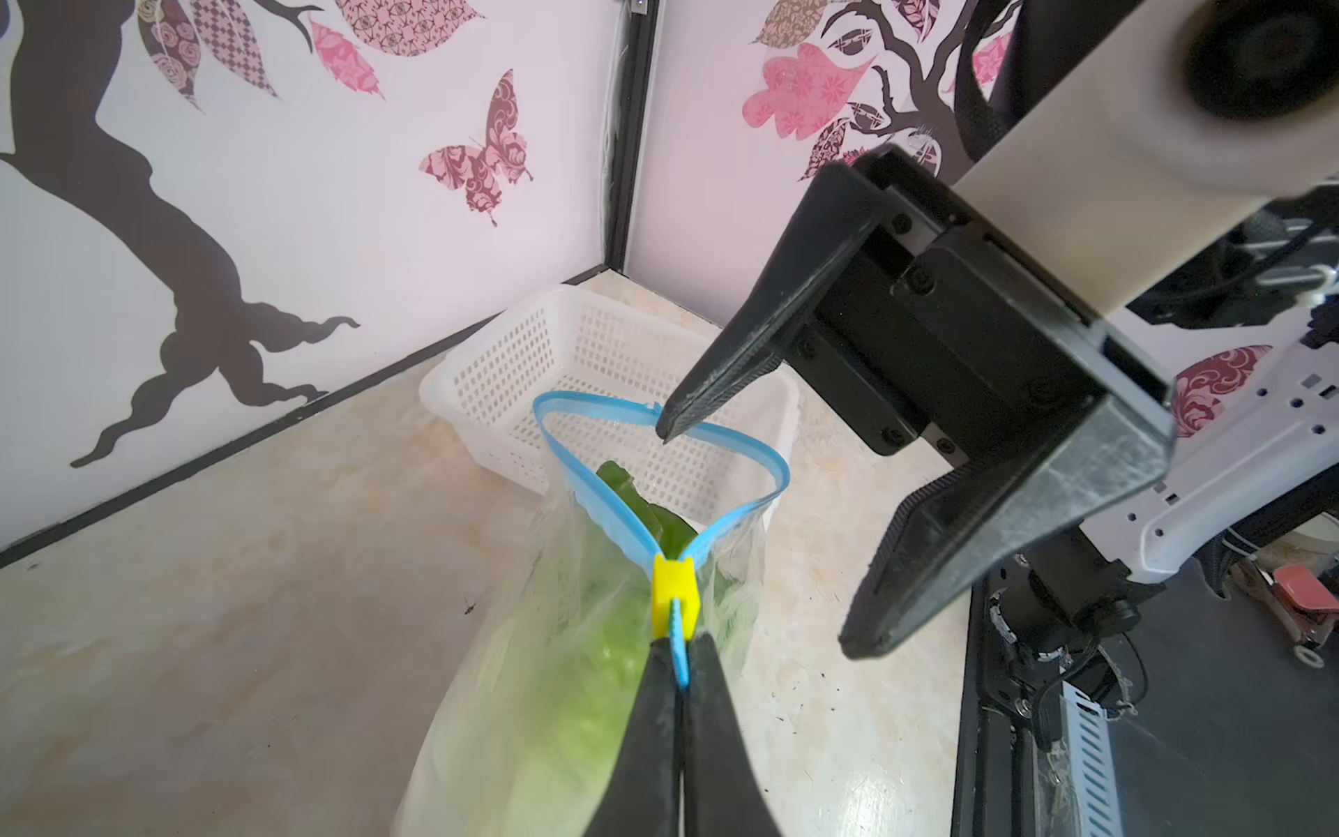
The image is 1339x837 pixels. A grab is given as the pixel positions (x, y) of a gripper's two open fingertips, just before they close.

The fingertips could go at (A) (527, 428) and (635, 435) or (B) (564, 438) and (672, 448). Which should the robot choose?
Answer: A

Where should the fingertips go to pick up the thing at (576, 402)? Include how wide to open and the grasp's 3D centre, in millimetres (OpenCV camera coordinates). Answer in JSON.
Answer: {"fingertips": [[523, 419], [640, 440]], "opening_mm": 89, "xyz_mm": [-71, 22, 354]}

